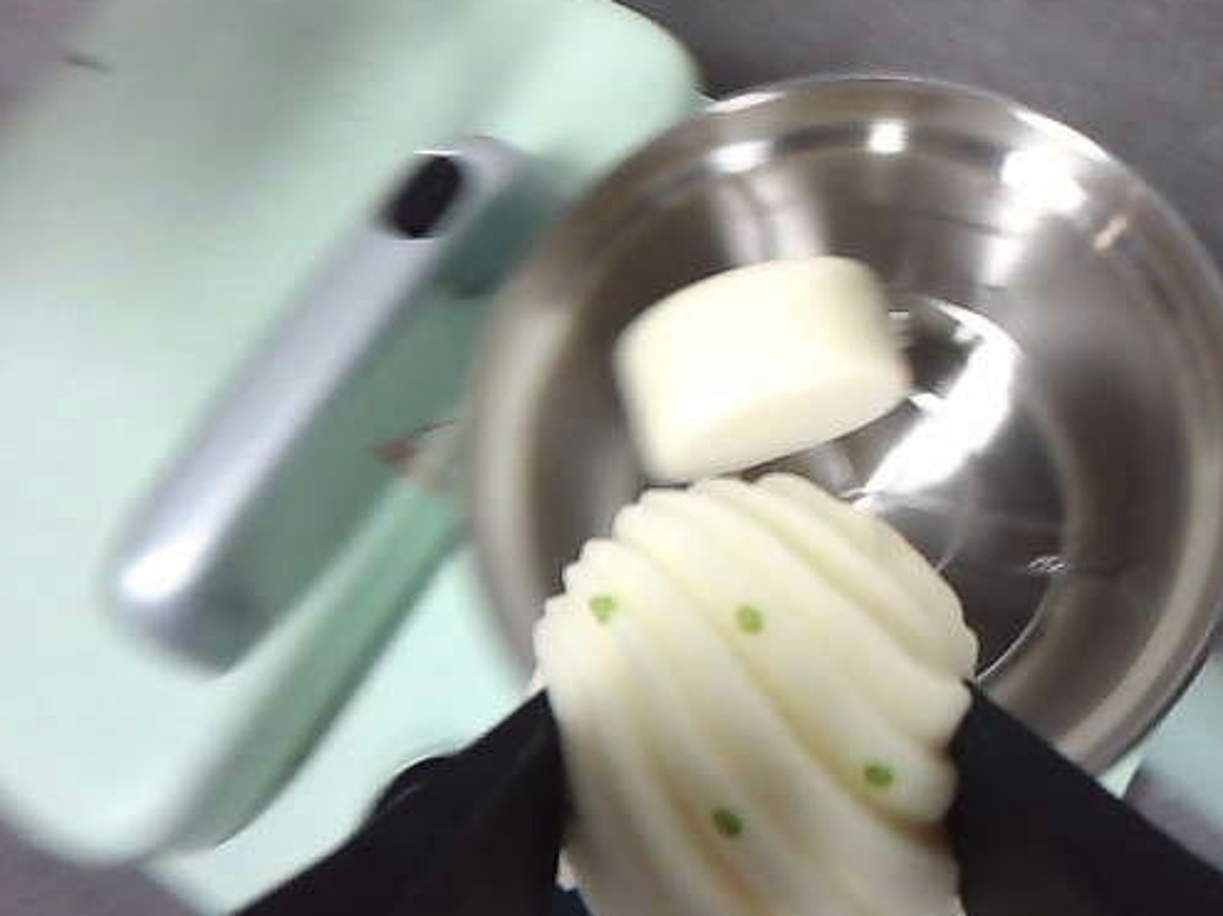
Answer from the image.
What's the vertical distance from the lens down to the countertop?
13.8 inches

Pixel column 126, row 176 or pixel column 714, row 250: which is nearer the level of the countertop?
Pixel column 126, row 176

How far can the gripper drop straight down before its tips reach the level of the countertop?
8.8 inches

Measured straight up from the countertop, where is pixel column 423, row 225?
5.0 inches

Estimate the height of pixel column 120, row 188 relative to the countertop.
3.4 inches

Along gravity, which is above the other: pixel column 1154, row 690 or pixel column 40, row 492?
Pixel column 1154, row 690

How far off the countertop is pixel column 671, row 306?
4.9 inches

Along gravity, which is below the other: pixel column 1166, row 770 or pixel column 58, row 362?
Pixel column 1166, row 770

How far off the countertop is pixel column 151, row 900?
0.0 inches

